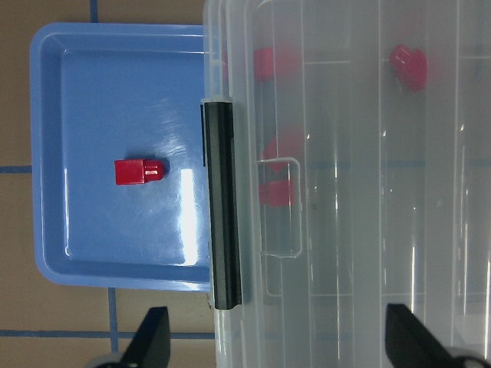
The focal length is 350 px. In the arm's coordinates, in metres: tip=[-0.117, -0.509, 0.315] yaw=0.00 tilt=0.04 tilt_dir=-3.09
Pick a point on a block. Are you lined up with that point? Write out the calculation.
Block: pixel (137, 172)
Where the gripper would land: (267, 203)
Gap right in the image ~ -0.162 m
Gap up in the image ~ 0.044 m
Image right, in the arm's axes = (cos(yaw), sin(yaw)) = (cos(0.00), sin(0.00)) = (1.000, 0.000)
Image up, in the arm's axes = (-sin(yaw), cos(yaw)) = (0.000, 1.000)
Move = gap right * image right + gap up * image up = -0.162 * (1.000, 0.000) + 0.044 * (0.000, 1.000) = (-0.162, 0.044) m
Goal = tip + move = (-0.117, -0.509) + (-0.162, 0.044) = (-0.279, -0.465) m
Length of the move = sqrt((-0.162)**2 + 0.044**2) = 0.168 m
Lined up (within 0.02 m)? 0.168 >= 0.02, so no
